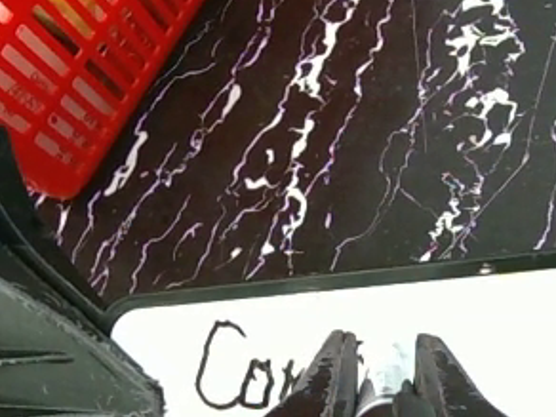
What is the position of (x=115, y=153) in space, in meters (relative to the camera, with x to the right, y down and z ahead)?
(-0.109, -0.037, 0.541)

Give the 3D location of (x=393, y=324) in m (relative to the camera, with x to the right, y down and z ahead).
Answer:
(0.035, 0.035, 0.223)

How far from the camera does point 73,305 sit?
0.904 ft

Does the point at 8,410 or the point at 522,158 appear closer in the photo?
the point at 8,410

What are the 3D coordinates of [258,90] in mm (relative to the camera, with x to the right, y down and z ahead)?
(-12, -78, 509)

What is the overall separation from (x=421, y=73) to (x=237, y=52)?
14.6 cm

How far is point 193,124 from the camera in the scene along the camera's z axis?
0.520 metres

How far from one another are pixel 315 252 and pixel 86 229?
172 mm

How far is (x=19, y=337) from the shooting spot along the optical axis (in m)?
0.264

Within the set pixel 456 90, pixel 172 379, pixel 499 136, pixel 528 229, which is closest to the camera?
pixel 172 379

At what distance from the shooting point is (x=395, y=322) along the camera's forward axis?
0.730ft

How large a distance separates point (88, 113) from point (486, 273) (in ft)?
1.185

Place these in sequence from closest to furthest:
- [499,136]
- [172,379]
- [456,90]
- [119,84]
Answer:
[172,379], [499,136], [456,90], [119,84]

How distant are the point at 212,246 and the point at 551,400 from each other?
27.9 cm

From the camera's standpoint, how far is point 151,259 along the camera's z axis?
47.4 centimetres

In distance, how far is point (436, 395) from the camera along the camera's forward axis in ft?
0.383

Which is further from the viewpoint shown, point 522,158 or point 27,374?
point 522,158

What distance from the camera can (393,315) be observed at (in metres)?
0.222

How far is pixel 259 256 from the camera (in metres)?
0.437

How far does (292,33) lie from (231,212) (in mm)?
141

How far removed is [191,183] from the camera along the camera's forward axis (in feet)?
1.614

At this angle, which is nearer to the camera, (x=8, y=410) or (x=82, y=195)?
(x=8, y=410)

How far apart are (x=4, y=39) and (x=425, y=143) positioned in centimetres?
24.1
